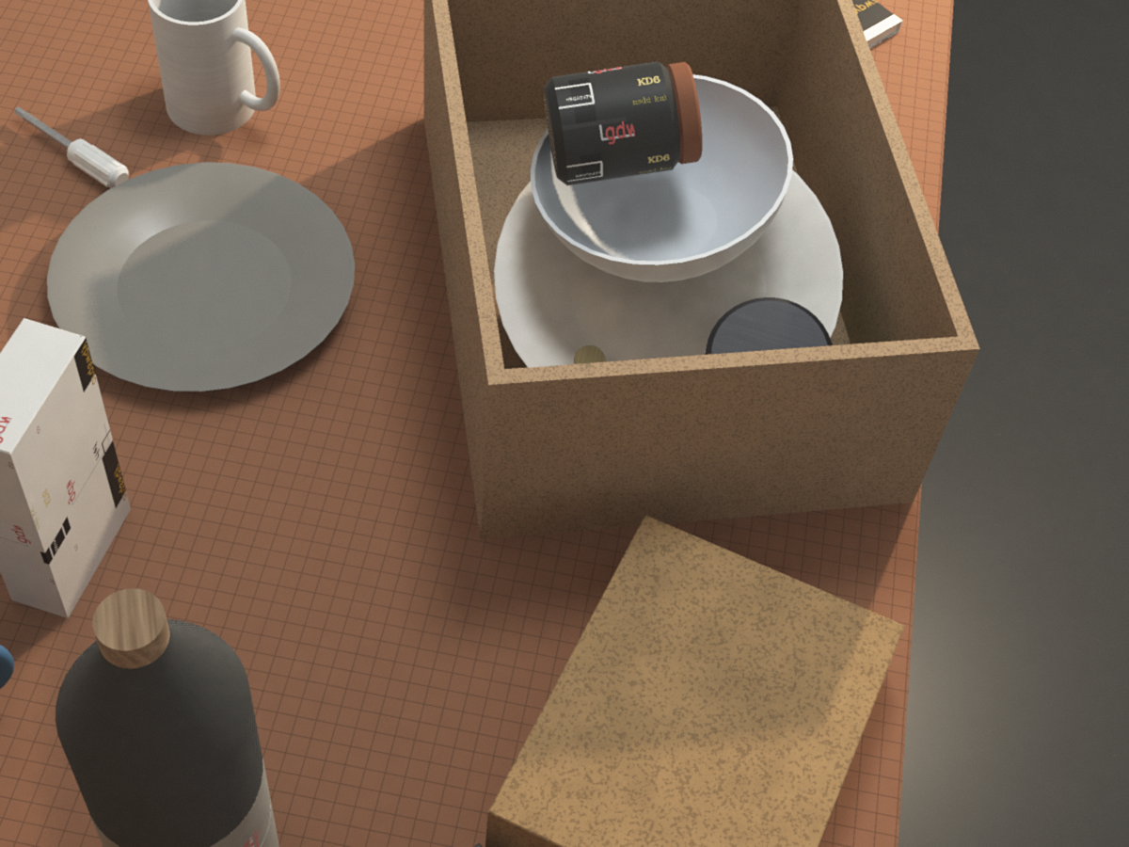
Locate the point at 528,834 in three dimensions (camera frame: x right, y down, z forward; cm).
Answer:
(-2.0, 23.0, 92.7)

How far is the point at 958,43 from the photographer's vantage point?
275.5 centimetres

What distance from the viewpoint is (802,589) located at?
40.45 inches

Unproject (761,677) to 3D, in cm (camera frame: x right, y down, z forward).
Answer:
(11.8, 15.1, 99.0)

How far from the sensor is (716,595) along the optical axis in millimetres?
1021

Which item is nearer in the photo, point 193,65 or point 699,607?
point 699,607

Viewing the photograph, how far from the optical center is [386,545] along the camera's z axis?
1094mm

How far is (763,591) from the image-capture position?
1025 mm

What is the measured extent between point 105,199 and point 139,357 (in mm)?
149

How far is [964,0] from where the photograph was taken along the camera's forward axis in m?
2.82

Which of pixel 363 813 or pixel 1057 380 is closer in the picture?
pixel 363 813

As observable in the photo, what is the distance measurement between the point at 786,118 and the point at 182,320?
50.8 centimetres

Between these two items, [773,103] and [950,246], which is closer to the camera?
[773,103]

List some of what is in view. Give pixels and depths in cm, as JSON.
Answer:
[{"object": "bowl", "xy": [677, 198], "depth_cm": 119.2}, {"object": "mug", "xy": [210, 64], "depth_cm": 124.7}]

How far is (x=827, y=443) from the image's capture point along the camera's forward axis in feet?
3.50

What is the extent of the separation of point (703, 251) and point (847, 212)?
0.399 feet

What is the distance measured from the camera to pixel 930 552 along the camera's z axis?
2159 mm

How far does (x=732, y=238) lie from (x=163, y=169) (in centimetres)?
43.6
